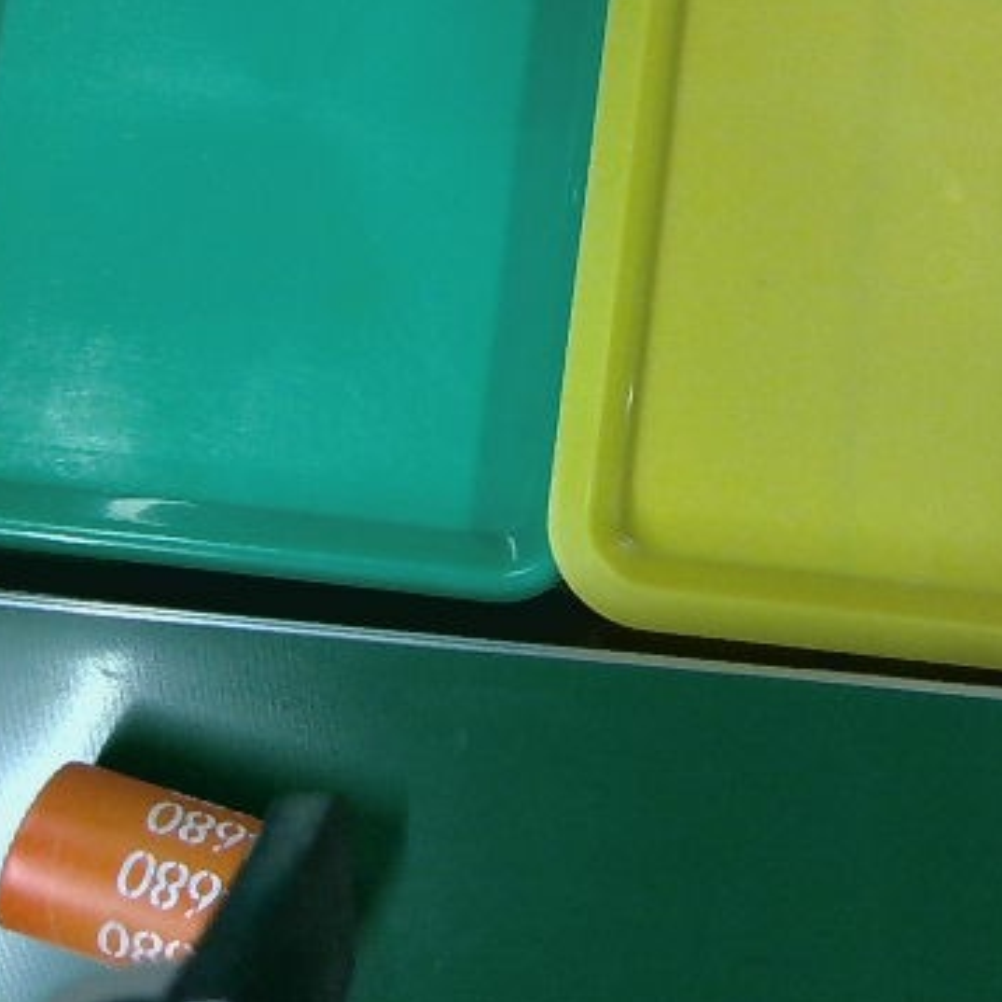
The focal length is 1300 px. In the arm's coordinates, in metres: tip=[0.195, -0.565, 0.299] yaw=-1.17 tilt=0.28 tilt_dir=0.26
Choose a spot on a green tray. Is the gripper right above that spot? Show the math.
Green tray: at (225, 247)
Going straight down, the gripper lands at: (654, 666)
Error right in the image ≈ -0.146 m
Error up in the image ≈ 0.144 m
Image right, in the arm's axes = (cos(yaw), sin(yaw)) = (cos(-1.17), sin(-1.17)) = (0.390, -0.921)
Image up, in the arm's axes = (-sin(yaw), cos(yaw)) = (0.921, 0.390)
Move = error right × image right + error up × image up = -0.146 × (0.390, -0.921) + 0.144 × (0.921, 0.390) = (0.076, 0.191) m
Target = tip + move = (0.195, -0.565) + (0.076, 0.191) = (0.271, -0.374) m
Distance to move = √(0.076² + 0.191²) = 0.206 m
Lined up (within 0.02 m)? 0.206 ≥ 0.02, so no
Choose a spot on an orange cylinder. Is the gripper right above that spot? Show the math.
Orange cylinder: at (118, 871)
Going straight down, the gripper lands at: (654, 666)
Error right in the image ≈ -0.149 m
Error up in the image ≈ -0.050 m
Image right, in the arm's axes = (cos(yaw), sin(yaw)) = (cos(-1.17), sin(-1.17)) = (0.390, -0.921)
Image up, in the arm's axes = (-sin(yaw), cos(yaw)) = (0.921, 0.390)
Move = error right × image right + error up × image up = -0.149 × (0.390, -0.921) + (-0.050) × (0.921, 0.390) = (-0.104, 0.118) m
Target = tip + move = (0.195, -0.565) + (-0.104, 0.118) = (0.091, -0.447) m
Distance to move = √((-0.104)² + 0.118²) = 0.157 m
Lined up (within 0.02 m)? 0.157 ≥ 0.02, so no
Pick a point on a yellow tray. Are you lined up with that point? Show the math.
Yellow tray: at (953, 373)
Going straight down, the gripper lands at: (654, 666)
Error right in the image ≈ 0.111 m
Error up in the image ≈ 0.094 m
Image right, in the arm's axes = (cos(yaw), sin(yaw)) = (cos(-1.17), sin(-1.17)) = (0.390, -0.921)
Image up, in the arm's axes = (-sin(yaw), cos(yaw)) = (0.921, 0.390)
Move = error right × image right + error up × image up = 0.111 × (0.390, -0.921) + 0.094 × (0.921, 0.390) = (0.130, -0.066) m
Target = tip + move = (0.195, -0.565) + (0.130, -0.066) = (0.325, -0.631) m
Distance to move = √(0.130² + (-0.066)²) = 0.146 m
Lined up (within 0.02 m)? 0.146 ≥ 0.02, so no
